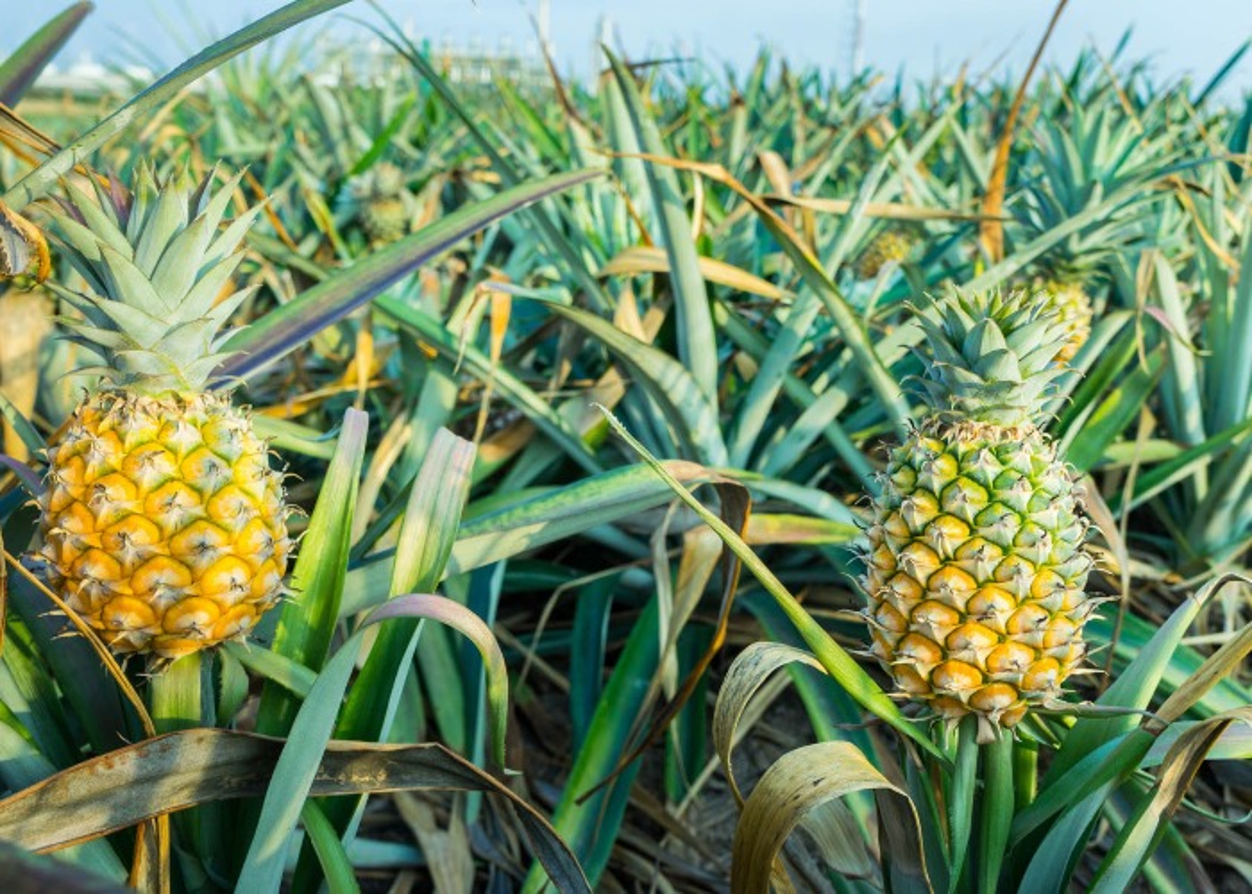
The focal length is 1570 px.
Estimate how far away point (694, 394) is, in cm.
117.1
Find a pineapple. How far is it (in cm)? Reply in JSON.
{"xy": [158, 431], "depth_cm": 80.4}
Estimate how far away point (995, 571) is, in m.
0.800
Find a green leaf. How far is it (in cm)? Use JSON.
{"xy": [376, 276], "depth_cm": 104.7}
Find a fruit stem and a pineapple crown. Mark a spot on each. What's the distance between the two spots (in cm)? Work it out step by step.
Fruit stem: at (181, 694), depth ~ 84.6 cm
Pineapple crown: at (152, 278), depth ~ 82.0 cm
Difference across the image ~ 22.3 cm
Depth difference = 84.6 - 82.0 = 2.6 cm
Total distance = sqrt(difference across the image**2 + depth difference**2) = sqrt(22.3**2 + 2.6**2) = 22.5 cm
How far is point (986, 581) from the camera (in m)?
0.800
